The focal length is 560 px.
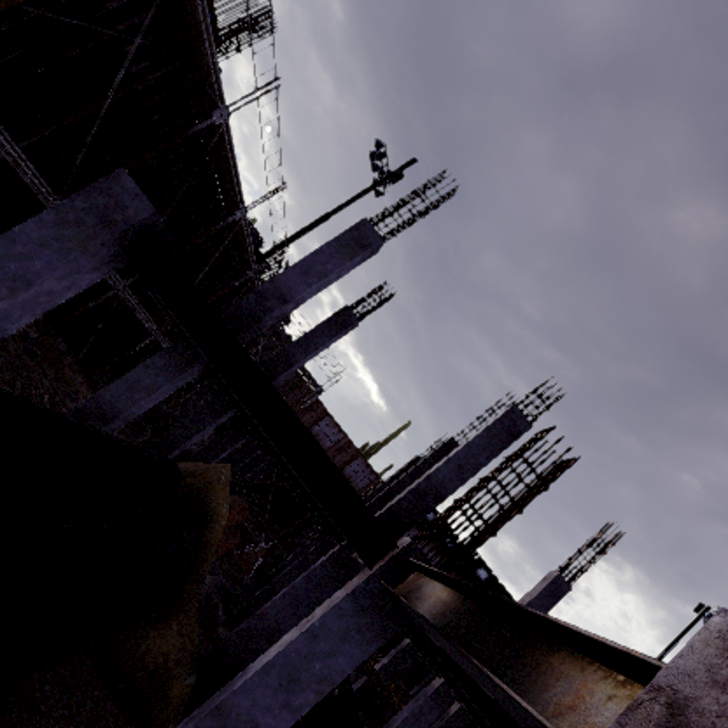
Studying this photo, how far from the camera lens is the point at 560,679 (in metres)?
2.11

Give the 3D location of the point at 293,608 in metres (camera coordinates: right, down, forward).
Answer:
(-1.28, 4.49, 9.90)

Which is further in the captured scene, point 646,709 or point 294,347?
point 294,347

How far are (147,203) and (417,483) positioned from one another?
688 centimetres

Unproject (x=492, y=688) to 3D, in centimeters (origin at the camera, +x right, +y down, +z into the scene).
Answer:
(58, 148, 238)

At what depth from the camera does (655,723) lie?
3.93 ft

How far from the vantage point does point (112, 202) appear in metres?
6.25

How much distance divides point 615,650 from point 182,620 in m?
9.60

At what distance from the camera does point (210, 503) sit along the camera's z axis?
456 inches

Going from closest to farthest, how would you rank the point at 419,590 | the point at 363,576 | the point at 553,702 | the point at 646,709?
the point at 646,709 < the point at 553,702 < the point at 419,590 < the point at 363,576

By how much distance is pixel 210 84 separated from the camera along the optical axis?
1258 cm

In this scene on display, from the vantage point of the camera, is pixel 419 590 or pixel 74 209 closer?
pixel 419 590

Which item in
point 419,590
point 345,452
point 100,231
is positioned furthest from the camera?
point 345,452

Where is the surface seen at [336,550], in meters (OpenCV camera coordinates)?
(-0.49, 3.54, 10.25)

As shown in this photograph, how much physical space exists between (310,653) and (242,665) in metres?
5.28

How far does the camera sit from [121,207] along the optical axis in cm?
624

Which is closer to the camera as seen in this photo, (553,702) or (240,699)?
(553,702)

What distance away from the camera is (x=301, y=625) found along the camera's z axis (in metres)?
5.62

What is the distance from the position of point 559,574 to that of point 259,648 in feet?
31.2

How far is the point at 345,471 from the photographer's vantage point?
42.3 m

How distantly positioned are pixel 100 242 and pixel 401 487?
37.1 ft

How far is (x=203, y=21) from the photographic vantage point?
1049cm

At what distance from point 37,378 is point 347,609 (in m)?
10.6
